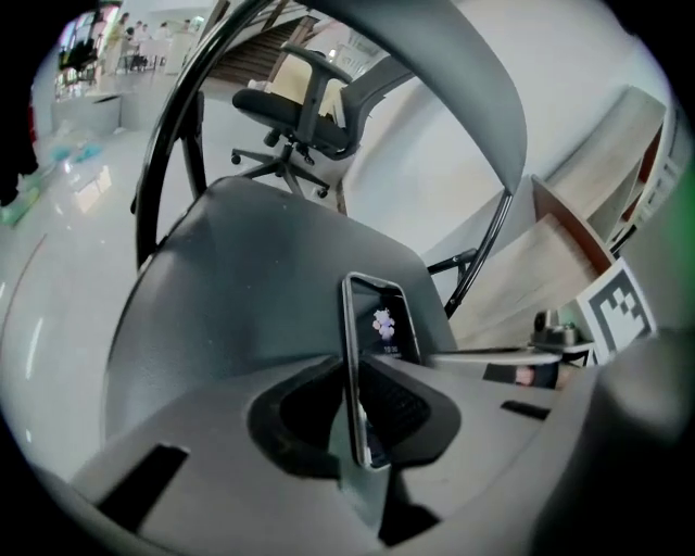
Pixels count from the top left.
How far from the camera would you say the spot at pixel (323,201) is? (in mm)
1008
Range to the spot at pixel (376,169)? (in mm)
729
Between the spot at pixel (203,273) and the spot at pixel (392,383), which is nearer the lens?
spot at pixel (392,383)
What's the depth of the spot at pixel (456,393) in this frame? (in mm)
53
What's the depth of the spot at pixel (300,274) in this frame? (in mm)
143
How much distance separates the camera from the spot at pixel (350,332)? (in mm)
130
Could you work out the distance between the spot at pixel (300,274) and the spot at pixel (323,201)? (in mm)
1005
